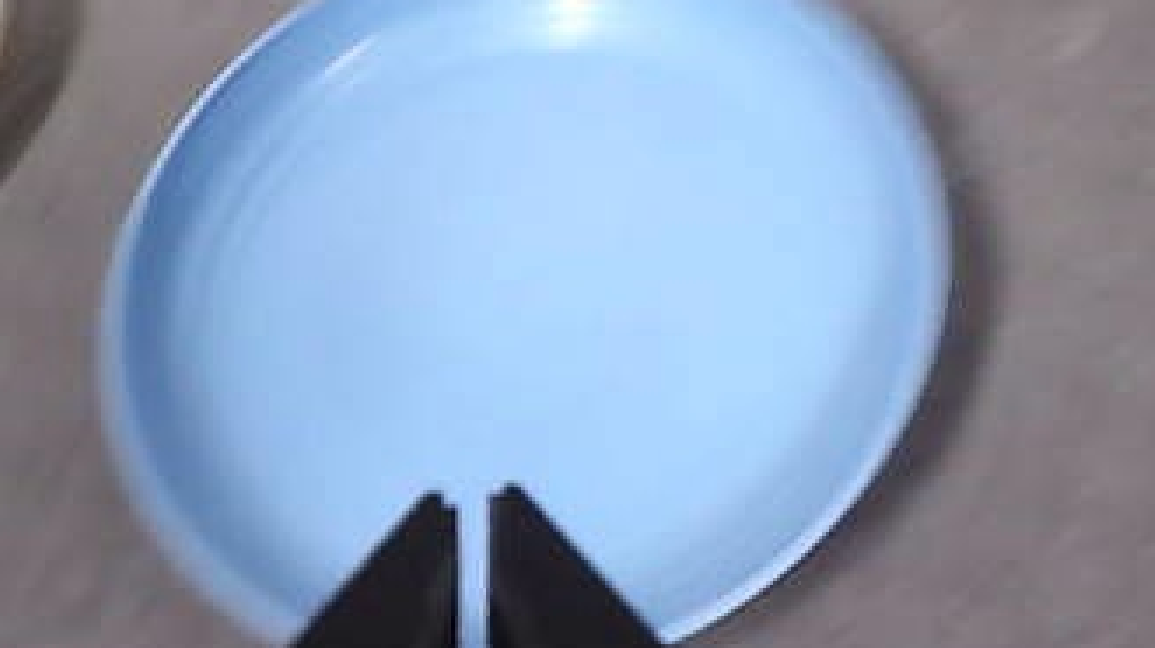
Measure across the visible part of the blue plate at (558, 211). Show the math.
Actual span ≈ 19.9 cm
Edges: (107, 386), (944, 201)
Span in the image = sqrt((944 - 107)^2 + (386 - 201)^2) = 857 px
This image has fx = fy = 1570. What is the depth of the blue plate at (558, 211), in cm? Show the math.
Depth = focal length * actual span / span in the image = 1570 * 19.9 / 857 = 36.5 cm
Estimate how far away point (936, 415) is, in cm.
34.8
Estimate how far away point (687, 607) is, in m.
0.324
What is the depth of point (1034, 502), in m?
0.333
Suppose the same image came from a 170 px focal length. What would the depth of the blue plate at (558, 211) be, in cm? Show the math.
Depth = focal length * actual span / span in the image = 170 * 19.9 / 857 = 3.9 cm
